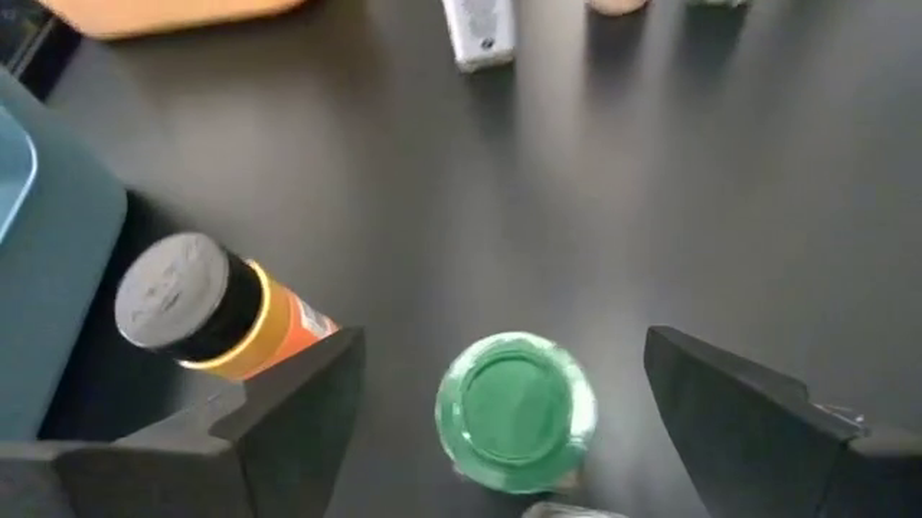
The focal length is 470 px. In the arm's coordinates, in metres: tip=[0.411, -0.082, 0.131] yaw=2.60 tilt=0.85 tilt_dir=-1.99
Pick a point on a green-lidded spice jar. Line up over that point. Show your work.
Green-lidded spice jar: pixel (516, 397)
Spot straight below the gripper: (514, 376)
Offset right in the picture ~ 0.000 m
Offset up in the picture ~ -0.006 m
Picture right, in the arm's axes = (cos(yaw), sin(yaw)) = (cos(2.60), sin(2.60)) = (-0.857, 0.516)
Picture up, in the arm's axes = (-sin(yaw), cos(yaw)) = (-0.516, -0.857)
Move = offset right * picture right + offset up * picture up = 0.000 * (-0.857, 0.516) + (-0.006) * (-0.516, -0.857) = (0.003, 0.005) m
New position = tip + move = (0.411, -0.082) + (0.003, 0.005) = (0.414, -0.077) m
Distance to move = sqrt(0.003**2 + 0.005**2) = 0.006 m
Lined up already (within 0.02 m)? 0.006 < 0.02, so yes
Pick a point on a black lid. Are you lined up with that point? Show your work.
Black lid: pixel (190, 289)
Spot straight below the gripper: (514, 376)
Offset right in the picture ~ -0.112 m
Offset up in the picture ~ 0.034 m
Picture right, in the arm's axes = (cos(yaw), sin(yaw)) = (cos(2.60), sin(2.60)) = (-0.857, 0.516)
Picture up, in the arm's axes = (-sin(yaw), cos(yaw)) = (-0.516, -0.857)
Move = offset right * picture right + offset up * picture up = -0.112 * (-0.857, 0.516) + 0.034 * (-0.516, -0.857) = (0.078, -0.087) m
New position = tip + move = (0.411, -0.082) + (0.078, -0.087) = (0.489, -0.169) m
Distance to move = sqrt(0.078**2 + (-0.087)**2) = 0.117 m
Lined up (within 0.02 m)? 0.117 >= 0.02, so no
